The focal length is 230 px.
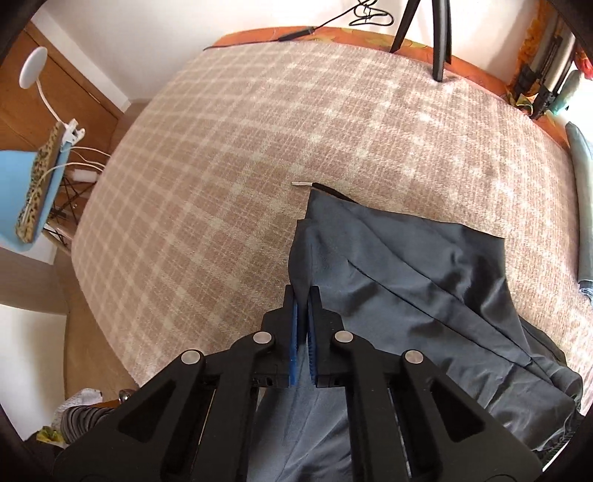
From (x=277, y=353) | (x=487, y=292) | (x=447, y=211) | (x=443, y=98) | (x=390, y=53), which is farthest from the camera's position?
(x=390, y=53)

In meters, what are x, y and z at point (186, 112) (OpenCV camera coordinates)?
(-0.203, -0.229, 0.337)

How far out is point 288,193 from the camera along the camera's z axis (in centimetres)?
23.9

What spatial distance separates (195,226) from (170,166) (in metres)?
0.130

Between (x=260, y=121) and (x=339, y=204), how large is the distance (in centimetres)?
17.6

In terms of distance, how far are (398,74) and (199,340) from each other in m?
0.453

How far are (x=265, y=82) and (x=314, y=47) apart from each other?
14.2 cm

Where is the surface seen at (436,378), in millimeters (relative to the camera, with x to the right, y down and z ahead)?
(43, 44, 51)

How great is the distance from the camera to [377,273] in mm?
180

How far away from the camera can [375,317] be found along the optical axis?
169 millimetres

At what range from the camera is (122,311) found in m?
0.248

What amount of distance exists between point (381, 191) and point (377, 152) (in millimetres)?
51

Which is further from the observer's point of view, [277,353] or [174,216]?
[174,216]

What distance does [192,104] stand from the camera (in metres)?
0.343

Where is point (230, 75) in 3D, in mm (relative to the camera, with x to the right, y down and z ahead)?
(-129, -314, 349)

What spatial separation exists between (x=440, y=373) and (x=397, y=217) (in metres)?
0.156

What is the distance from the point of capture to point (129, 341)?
0.232m

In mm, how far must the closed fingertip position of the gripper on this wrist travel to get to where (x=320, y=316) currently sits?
38

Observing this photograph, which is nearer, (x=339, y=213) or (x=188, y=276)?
(x=339, y=213)

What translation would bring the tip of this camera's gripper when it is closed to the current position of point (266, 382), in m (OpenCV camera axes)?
(-0.011, 0.012, -0.065)

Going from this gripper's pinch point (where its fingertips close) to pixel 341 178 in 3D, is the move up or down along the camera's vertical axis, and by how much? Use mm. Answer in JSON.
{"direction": "up", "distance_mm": 97}

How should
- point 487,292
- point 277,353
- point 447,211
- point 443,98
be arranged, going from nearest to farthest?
point 277,353, point 487,292, point 447,211, point 443,98

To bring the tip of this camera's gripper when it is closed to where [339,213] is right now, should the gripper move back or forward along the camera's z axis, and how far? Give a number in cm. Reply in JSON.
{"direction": "forward", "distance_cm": 6.7}

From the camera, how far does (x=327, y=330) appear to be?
0.084m

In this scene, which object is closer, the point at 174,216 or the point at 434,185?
the point at 434,185

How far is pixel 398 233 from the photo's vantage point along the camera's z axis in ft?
0.601

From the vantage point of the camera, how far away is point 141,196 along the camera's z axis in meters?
0.300
